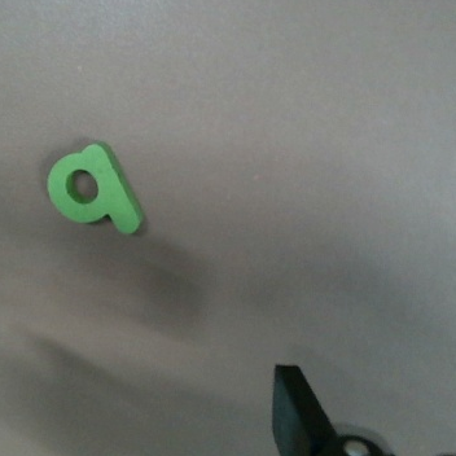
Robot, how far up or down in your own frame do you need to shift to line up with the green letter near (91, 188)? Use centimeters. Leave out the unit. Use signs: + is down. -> -6.0
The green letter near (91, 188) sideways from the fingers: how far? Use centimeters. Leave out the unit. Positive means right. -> -1.4
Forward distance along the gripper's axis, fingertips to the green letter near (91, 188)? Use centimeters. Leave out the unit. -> 1.7
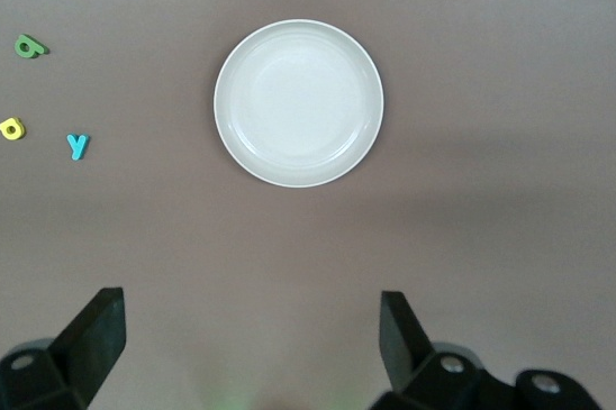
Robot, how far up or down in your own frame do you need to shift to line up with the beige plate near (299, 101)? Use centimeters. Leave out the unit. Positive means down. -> -6.6
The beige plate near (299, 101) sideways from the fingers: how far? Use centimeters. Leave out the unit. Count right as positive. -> 3.2
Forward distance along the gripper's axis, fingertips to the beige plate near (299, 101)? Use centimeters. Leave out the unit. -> 37.5
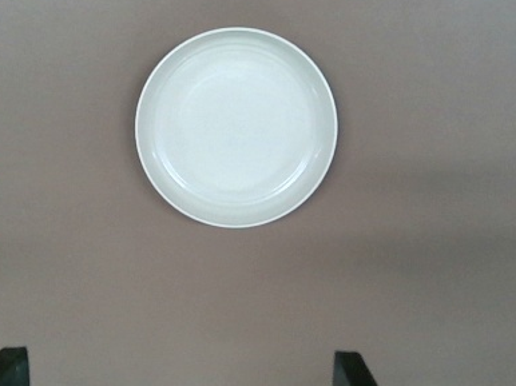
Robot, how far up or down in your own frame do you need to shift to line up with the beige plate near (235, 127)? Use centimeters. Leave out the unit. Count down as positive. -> -6.5
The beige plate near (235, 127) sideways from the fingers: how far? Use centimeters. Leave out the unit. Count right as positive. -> 3.1
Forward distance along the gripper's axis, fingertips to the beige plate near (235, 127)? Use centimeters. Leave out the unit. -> 37.4
